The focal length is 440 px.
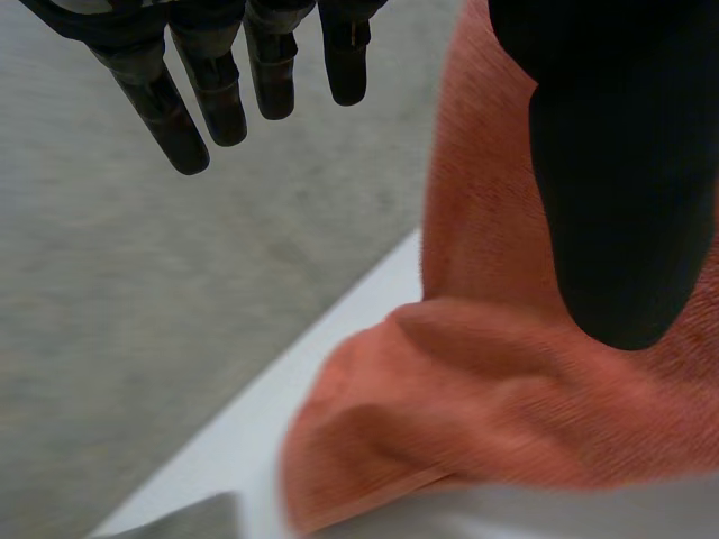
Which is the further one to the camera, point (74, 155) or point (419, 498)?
point (74, 155)

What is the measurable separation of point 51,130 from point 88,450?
34.0 cm

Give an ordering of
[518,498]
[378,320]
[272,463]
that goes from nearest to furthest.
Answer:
[518,498]
[272,463]
[378,320]

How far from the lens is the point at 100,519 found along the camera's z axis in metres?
0.475

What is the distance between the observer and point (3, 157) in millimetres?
432

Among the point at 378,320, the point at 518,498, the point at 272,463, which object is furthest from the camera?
the point at 378,320

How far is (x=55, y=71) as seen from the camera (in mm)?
454

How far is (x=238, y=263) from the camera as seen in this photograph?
22.05 inches

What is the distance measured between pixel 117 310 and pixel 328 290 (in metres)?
0.267

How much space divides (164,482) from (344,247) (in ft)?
1.204

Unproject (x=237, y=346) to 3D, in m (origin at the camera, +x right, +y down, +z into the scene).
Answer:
(-0.156, 0.093, 0.558)

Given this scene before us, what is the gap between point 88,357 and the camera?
470mm

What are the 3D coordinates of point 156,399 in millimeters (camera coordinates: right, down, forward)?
(-236, 146, 507)

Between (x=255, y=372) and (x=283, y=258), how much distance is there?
0.502 feet

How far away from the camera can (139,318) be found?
0.498 metres

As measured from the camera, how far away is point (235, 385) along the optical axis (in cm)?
55.6

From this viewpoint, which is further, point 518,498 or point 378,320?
point 378,320

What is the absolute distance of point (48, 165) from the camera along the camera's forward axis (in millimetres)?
451

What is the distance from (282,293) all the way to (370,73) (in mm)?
360

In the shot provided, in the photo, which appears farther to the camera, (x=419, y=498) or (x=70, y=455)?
(x=70, y=455)

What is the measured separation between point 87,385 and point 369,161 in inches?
18.38

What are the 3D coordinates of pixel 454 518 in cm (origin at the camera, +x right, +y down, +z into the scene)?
(5.5, 14.3, 25.5)

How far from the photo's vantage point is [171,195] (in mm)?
516
